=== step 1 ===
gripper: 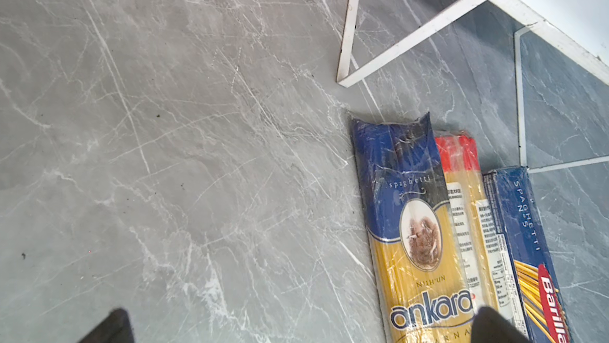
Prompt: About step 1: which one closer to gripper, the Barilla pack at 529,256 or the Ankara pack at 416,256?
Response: The Ankara pack.

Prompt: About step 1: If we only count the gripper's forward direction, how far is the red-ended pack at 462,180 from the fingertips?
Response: ~226 mm.

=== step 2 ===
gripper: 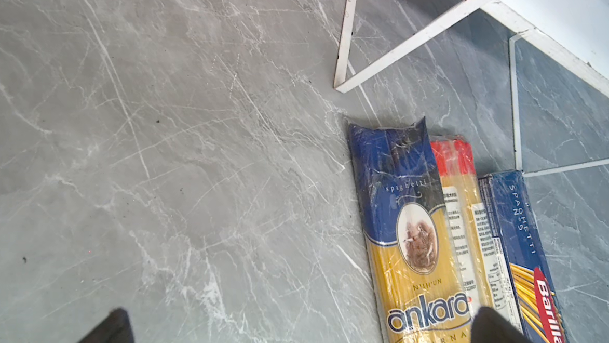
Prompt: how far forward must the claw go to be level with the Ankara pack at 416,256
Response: ~160 mm.

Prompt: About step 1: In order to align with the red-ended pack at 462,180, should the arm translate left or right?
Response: Right.

